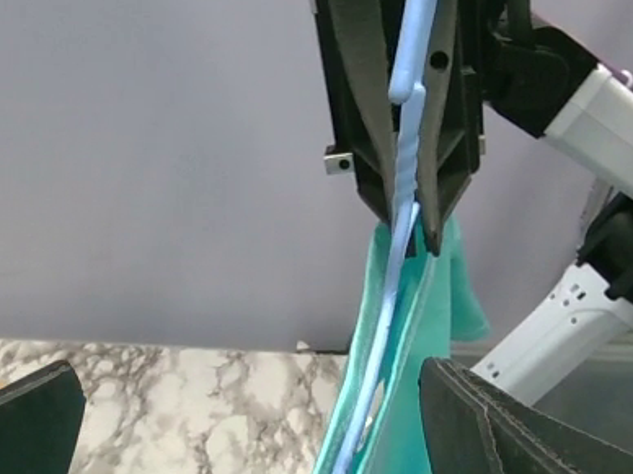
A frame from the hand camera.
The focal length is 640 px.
pixel (627, 79) z-depth (inches): 17.0
further back: pixel (516, 108) or pixel (296, 321): pixel (296, 321)
pixel (309, 173) depth (inches): 31.4
pixel (380, 248) distance to camera (inches): 10.9
pixel (398, 254) depth (from camera) (inches): 10.0
pixel (522, 271) distance to camera (inches): 35.8
